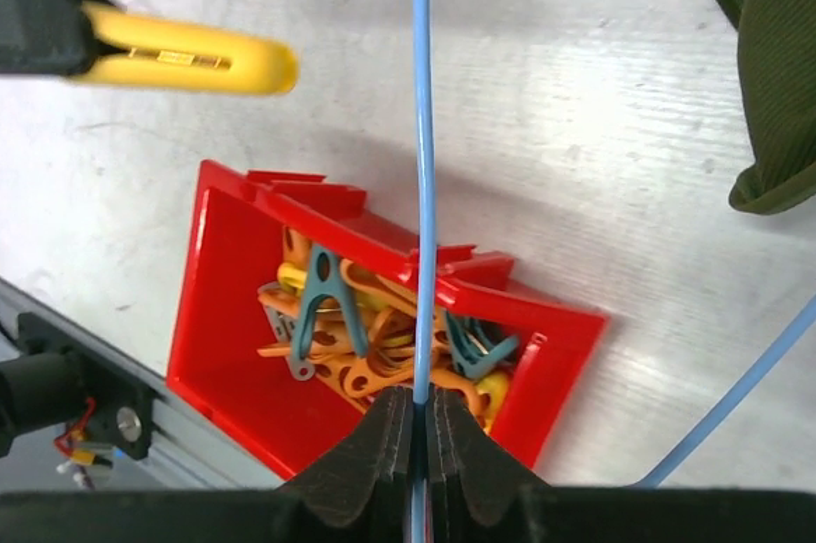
Please check if the fingers are aligned to the yellow clip at (154, 52) within 37 millimetres.
A) No
B) Yes

A

Tell me how much farther the gripper must advance to line up with the yellow clip at (154, 52).
A) 14 millimetres
B) 25 millimetres
C) 76 millimetres
D) 44 millimetres

D

